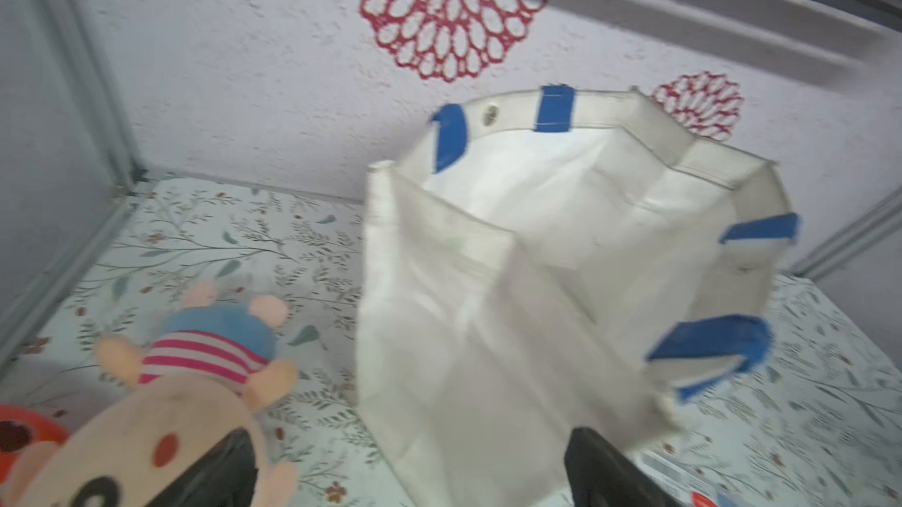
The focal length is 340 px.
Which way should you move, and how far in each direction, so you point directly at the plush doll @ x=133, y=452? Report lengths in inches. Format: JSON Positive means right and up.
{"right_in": -5.8, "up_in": -3.0}
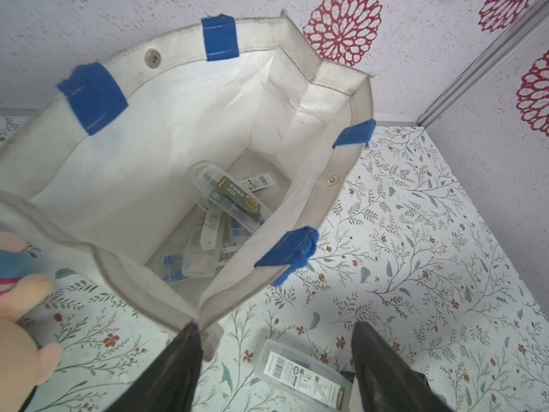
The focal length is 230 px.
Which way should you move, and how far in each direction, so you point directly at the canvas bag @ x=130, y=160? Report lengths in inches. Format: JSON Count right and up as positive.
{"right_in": -5.7, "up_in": 0.9}
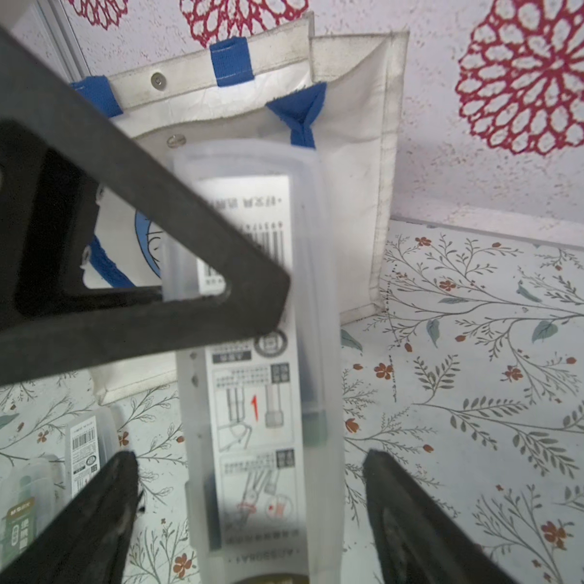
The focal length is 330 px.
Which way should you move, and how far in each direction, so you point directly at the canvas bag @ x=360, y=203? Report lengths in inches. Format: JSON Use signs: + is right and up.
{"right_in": 3.7, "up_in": 0.8}
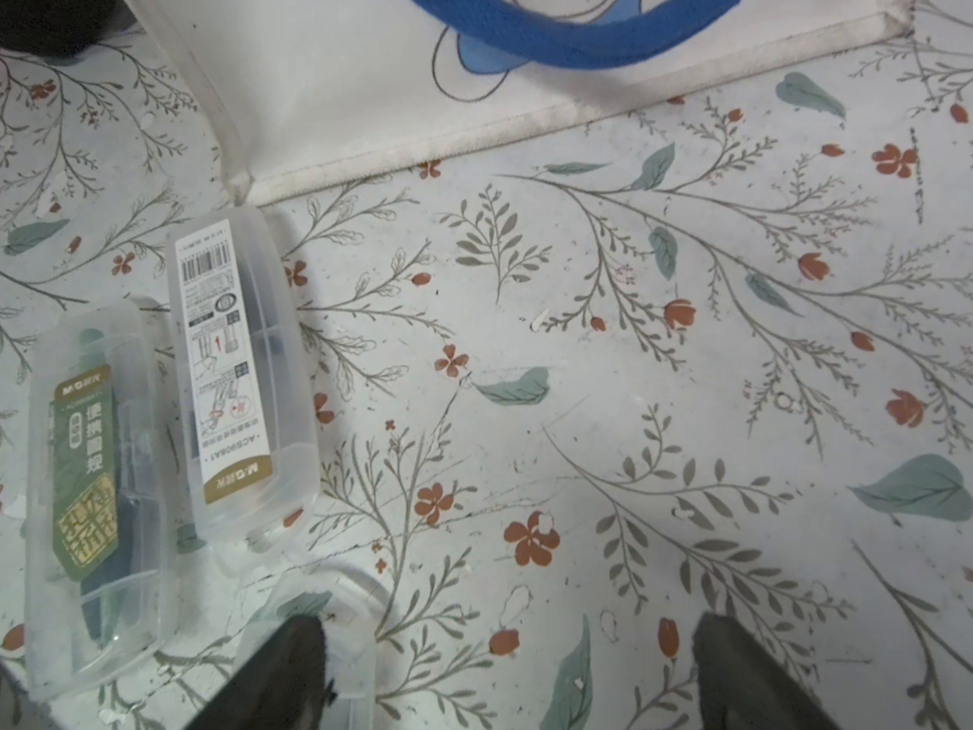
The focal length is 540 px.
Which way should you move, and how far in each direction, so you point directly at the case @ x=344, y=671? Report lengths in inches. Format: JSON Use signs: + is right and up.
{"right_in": -2.1, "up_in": -2.8}
